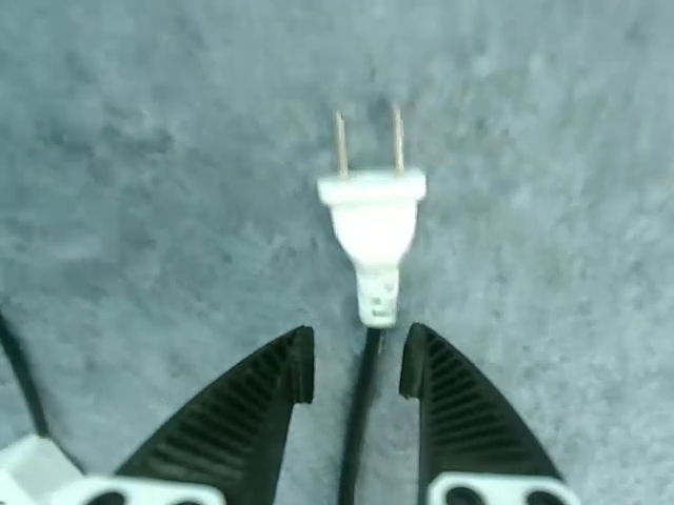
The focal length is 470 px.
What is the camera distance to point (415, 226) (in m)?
0.119

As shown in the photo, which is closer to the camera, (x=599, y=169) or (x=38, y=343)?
(x=599, y=169)

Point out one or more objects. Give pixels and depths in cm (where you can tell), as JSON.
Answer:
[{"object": "loose plug", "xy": [371, 216], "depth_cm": 10.8}, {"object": "black cord", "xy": [358, 431]}, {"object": "grey mat", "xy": [127, 158], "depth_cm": 11.5}]

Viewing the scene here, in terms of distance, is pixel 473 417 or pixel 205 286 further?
pixel 205 286

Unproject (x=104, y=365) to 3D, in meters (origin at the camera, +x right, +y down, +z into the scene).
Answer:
(-0.071, 0.033, 0.138)

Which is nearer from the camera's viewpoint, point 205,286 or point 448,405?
point 448,405

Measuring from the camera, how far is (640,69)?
10.2cm

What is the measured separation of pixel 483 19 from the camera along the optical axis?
0.099m

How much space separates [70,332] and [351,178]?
3.63 inches

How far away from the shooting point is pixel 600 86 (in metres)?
0.103

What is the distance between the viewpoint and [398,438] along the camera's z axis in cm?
14.2

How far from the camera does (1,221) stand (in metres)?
0.123

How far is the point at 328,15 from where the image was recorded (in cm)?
10.1

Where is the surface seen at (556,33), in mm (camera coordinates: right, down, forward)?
(43, -46, 100)

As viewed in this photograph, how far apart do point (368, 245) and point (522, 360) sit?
0.189 feet

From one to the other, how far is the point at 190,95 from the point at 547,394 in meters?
0.122

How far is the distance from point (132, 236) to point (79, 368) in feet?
0.155

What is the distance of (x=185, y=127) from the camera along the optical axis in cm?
11.1
